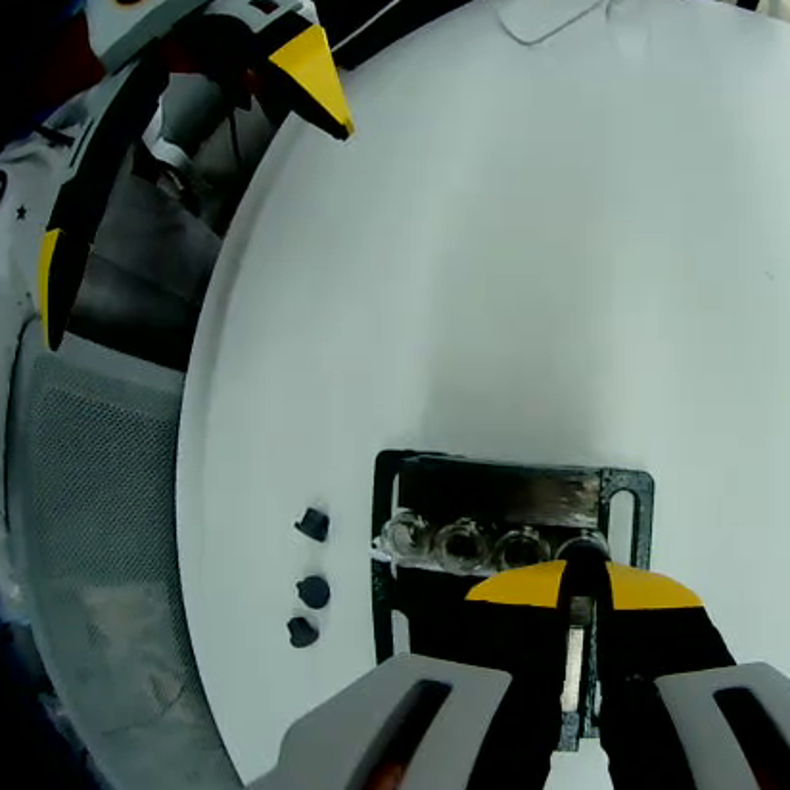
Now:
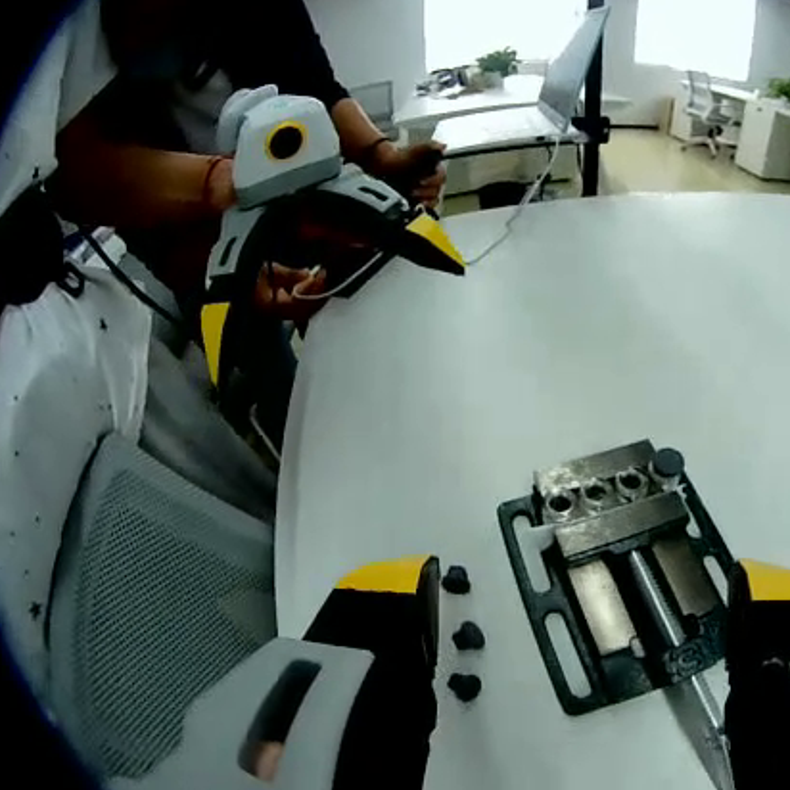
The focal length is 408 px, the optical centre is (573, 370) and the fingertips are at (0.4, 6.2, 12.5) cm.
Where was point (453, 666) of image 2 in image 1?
[297, 609]
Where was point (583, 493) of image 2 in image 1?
[445, 543]
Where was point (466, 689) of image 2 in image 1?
[303, 635]
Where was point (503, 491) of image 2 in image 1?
[396, 432]
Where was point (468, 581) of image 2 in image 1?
[327, 532]
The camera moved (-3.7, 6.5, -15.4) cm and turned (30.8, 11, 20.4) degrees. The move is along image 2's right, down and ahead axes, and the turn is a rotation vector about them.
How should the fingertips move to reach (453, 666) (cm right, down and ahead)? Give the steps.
Match in image 1: (297, 609)
Lens distortion: too large to triangulate
Depth ≈ 18.9 cm
Right of the camera ≈ -7.2 cm
Down from the camera ≈ 17.7 cm
Offset = (right, down, depth) - fingertips = (-7.2, 17.7, 18.9) - (0.4, 6.2, 12.5) = (-7.6, 11.5, 6.4) cm
Would the fingertips close on that exact spot? no
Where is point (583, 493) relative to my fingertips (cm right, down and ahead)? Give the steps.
Match in image 1: (445, 543)
Lens distortion: significant, but it mostly cancels in the depth
Corrected for the turn = (445, 543) rotated by (-30.8, -11, -20.4) degrees = (418, 1066)
Disparity in y = 1066 - 493 = 573 px
Pixels from centre = 1066 - 370 = 696 px
Depth = (focal length · move down - pixels from centre · move ahead) / disparity = (408 · 6.5 - 696 · (-15.4)) / 573 = (2652 - (-10718.4)) / 573 = 13370.4 / 573 = 23.3 cm
Right of the camera ≈ 0.6 cm
Down from the camera ≈ 7.3 cm
Offset = (right, down, depth) - fingertips = (0.6, 7.3, 23.3) - (0.4, 6.2, 12.5) = (0.2, 1.1, 10.8) cm
Would the fingertips close on that exact spot? no
